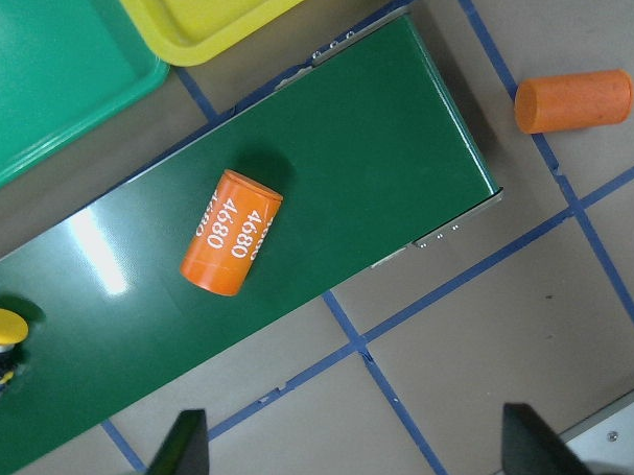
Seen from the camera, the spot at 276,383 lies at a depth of 467mm.
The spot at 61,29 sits 412mm from the camera.
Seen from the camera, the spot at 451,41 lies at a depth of 426mm.
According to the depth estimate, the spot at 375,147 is 370mm from the camera.
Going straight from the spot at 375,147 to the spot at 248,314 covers 163mm.
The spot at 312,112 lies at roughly 364mm from the camera.
